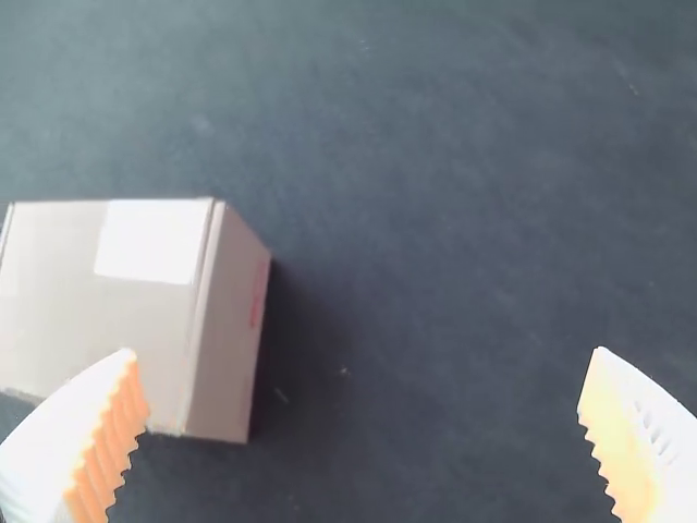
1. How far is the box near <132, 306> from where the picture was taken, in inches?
Estimated at 11.5 inches.
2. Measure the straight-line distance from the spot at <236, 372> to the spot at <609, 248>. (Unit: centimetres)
My estimate is 24.8 centimetres.
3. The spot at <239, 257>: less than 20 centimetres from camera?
No.
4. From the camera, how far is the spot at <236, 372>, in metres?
0.340 metres, roughly.
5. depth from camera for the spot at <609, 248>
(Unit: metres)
It's 0.364 metres away.
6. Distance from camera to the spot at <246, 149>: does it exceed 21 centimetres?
Yes.
